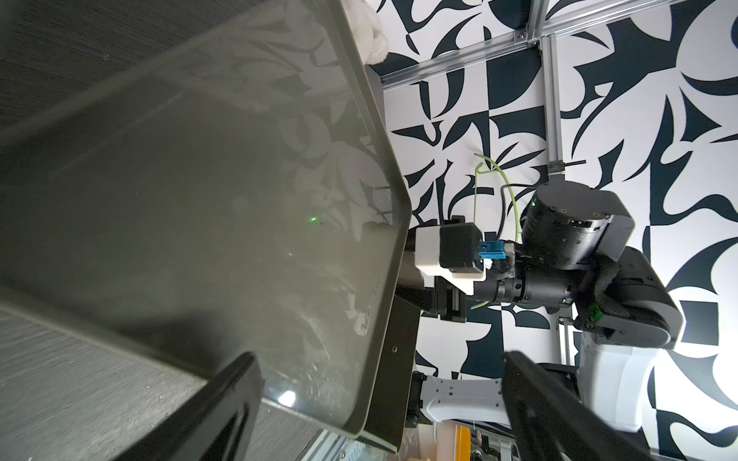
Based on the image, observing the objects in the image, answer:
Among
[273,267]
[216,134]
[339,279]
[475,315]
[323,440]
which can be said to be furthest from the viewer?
[475,315]

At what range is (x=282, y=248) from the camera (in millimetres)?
120

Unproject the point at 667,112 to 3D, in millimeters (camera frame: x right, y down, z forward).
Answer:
(662, -233, 581)

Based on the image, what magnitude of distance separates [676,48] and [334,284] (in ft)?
2.941

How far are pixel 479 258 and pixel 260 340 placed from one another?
161mm

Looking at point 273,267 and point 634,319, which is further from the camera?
point 634,319

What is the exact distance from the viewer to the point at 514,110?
2.327 feet

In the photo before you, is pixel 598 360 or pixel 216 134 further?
pixel 598 360

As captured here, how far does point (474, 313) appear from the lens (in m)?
0.808

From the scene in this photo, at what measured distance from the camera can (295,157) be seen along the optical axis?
129 millimetres

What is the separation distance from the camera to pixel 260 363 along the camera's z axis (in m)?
0.106

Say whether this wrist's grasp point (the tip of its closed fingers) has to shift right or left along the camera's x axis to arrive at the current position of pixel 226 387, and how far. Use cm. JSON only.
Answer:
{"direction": "left", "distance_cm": 4.4}

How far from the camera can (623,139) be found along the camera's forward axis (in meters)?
0.617

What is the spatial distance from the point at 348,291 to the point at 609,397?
13.74 inches

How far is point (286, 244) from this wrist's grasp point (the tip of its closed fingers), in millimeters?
64

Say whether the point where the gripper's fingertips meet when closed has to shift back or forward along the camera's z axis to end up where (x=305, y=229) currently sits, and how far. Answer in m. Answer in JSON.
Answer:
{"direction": "forward", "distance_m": 0.039}

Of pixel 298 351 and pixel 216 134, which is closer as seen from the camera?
pixel 216 134

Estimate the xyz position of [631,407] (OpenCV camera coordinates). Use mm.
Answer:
(291, 197, 292)

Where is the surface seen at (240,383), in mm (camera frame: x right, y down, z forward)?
(-44, 49, 83)

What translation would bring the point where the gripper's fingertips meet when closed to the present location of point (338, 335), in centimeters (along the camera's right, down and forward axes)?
(-2.2, 1.4, 6.1)

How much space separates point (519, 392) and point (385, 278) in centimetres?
13.9

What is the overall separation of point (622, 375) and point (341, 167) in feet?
1.212

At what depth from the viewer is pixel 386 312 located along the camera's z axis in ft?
0.671

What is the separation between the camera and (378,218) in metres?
0.211

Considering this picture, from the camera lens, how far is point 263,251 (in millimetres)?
111

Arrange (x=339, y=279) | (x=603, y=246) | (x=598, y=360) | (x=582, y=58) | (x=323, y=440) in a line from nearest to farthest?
(x=339, y=279) → (x=603, y=246) → (x=598, y=360) → (x=323, y=440) → (x=582, y=58)
